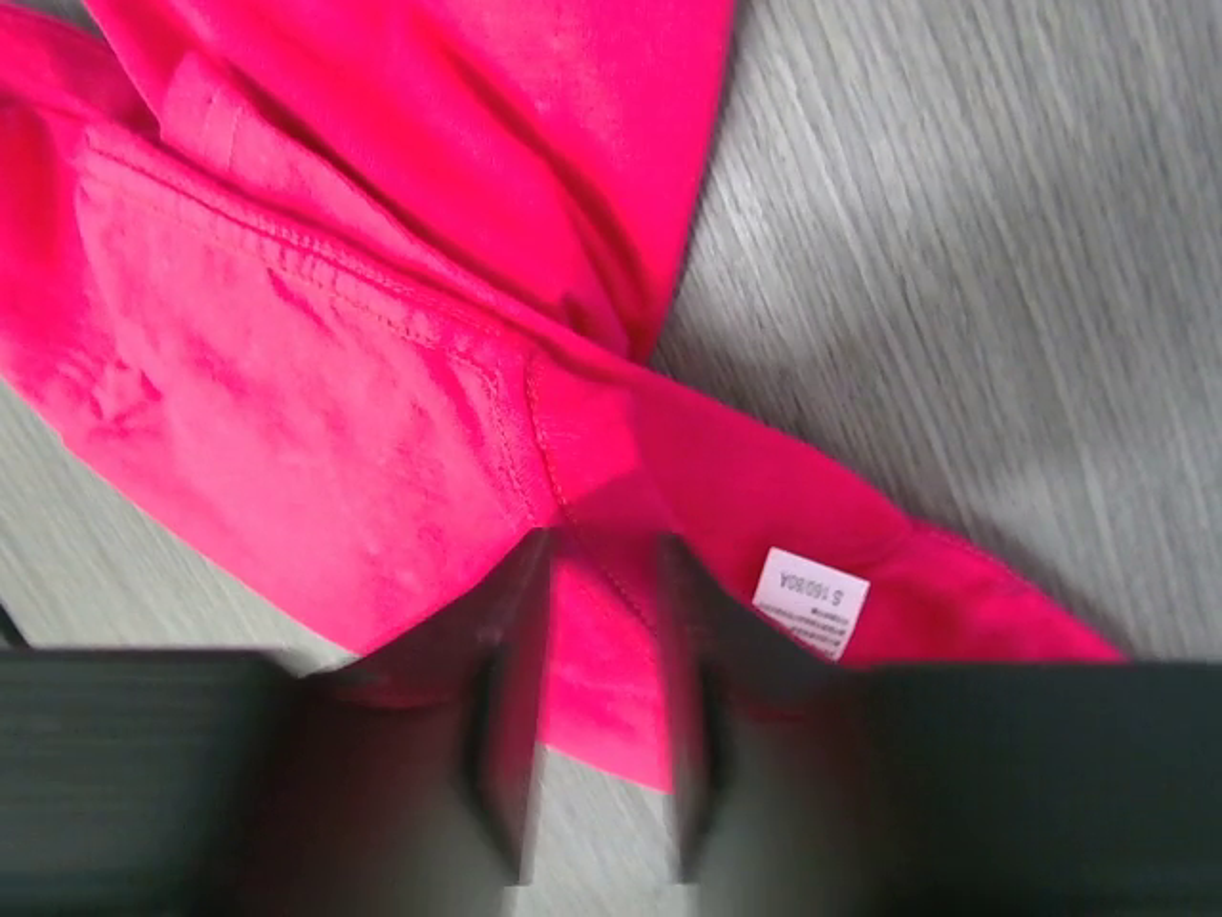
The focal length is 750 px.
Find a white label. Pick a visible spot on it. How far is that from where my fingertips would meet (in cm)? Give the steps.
Where the fingertips would meet: at (599, 548), depth: about 14.9 cm
White label: at (808, 597), depth: about 16.3 cm
Forward = object depth - fingertip depth = 16.3 - 14.9 = 1.4 cm
Right of the fingertips: about 4.5 cm
Down from the fingertips: about 1.2 cm
Distance = sqrt(forward^2 + right^2 + down^2) = sqrt(1.4^2 + 4.5^2 + 1.2^2) = 4.9 cm
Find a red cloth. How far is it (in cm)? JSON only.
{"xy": [340, 256], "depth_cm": 15.2}
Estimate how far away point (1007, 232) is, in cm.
14.7
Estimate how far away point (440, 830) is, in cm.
6.3
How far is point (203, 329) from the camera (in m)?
0.174
